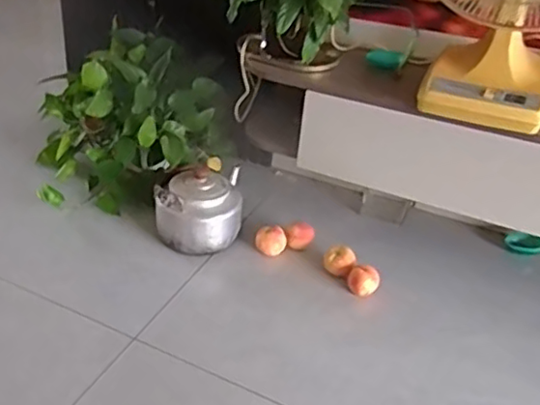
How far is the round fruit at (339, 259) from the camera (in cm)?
134.9
